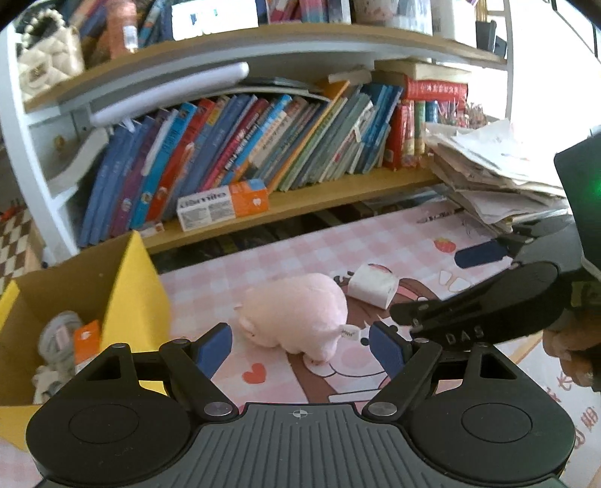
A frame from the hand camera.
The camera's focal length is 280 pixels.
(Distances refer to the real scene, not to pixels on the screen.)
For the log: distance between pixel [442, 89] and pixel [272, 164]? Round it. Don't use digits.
Forty-three centimetres

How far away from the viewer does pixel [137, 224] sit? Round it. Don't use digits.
Forty-three centimetres

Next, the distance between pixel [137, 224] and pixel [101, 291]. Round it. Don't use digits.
Seventeen centimetres

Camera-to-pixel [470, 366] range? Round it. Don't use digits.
Seven centimetres

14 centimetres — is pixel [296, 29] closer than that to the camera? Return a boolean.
False

